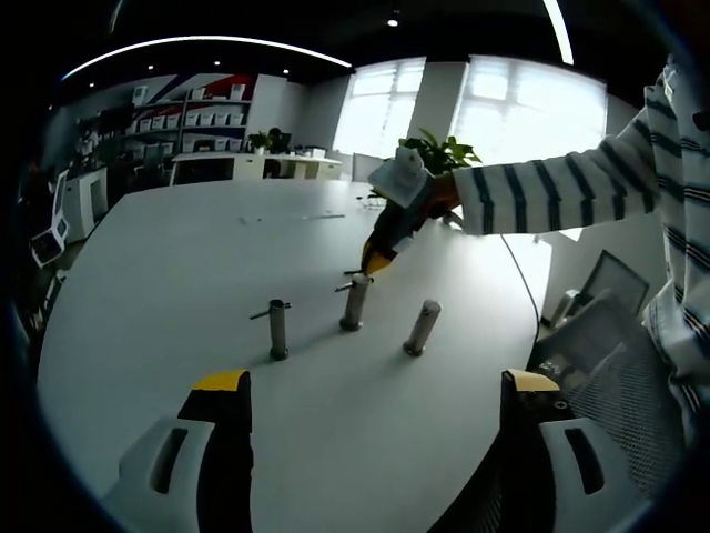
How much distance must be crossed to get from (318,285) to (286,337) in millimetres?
111

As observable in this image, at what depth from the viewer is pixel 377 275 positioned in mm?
397

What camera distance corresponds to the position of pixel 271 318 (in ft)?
0.60

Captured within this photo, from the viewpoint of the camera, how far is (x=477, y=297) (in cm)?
41.4

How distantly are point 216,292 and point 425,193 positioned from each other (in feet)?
1.02

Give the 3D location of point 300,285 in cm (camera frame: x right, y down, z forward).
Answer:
(-10.0, 2.1, 32.2)

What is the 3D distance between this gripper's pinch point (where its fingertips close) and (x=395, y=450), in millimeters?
95

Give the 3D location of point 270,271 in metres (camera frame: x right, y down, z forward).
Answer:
(-0.153, 0.001, 0.334)

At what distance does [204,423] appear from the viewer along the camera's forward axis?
0.12 meters

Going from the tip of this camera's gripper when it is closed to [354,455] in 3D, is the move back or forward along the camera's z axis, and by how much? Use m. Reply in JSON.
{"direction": "forward", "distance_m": 0.024}

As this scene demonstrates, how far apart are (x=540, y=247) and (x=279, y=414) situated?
1.59 m

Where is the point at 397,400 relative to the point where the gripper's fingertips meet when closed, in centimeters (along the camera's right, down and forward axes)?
(2.2, 6.3, 8.0)

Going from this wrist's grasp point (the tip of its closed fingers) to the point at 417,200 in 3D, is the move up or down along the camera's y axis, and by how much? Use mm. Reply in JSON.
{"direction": "up", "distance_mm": 154}

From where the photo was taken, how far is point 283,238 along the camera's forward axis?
0.45 metres

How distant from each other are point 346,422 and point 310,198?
0.75 m

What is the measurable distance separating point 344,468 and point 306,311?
18.8cm

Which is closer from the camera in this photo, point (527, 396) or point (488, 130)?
point (527, 396)

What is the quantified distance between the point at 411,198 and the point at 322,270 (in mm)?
180

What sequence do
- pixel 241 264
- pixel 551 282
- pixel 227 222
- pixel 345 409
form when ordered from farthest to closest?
pixel 551 282
pixel 227 222
pixel 241 264
pixel 345 409

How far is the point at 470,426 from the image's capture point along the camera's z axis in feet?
0.58

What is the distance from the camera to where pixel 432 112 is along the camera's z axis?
236.1 cm

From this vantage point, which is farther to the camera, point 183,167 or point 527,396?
point 183,167

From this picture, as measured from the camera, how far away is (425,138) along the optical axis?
2486 millimetres

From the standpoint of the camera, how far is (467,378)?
0.768 feet

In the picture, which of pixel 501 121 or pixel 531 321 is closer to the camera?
pixel 531 321

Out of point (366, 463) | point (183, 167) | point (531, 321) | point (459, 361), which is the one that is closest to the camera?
point (366, 463)

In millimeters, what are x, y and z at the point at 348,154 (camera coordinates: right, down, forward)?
(-376, -1983, 3650)
